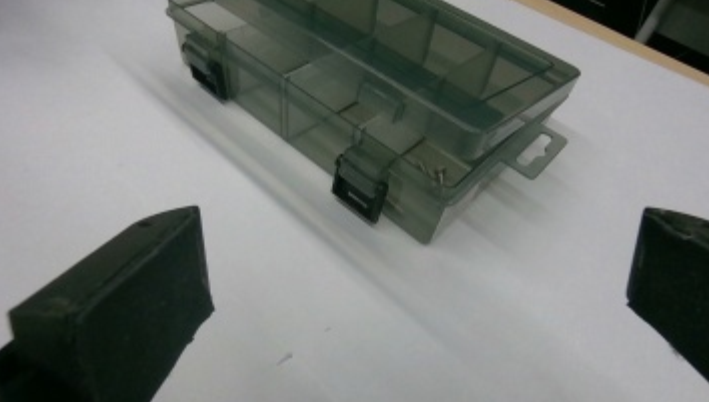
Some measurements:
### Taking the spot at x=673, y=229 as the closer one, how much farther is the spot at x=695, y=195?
About 17.3 cm

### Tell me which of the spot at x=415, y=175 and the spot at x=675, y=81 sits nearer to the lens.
The spot at x=415, y=175

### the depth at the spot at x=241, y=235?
About 19.6 cm

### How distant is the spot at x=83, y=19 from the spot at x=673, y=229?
About 34.7 cm

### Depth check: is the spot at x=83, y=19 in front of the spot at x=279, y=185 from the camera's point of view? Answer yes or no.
No

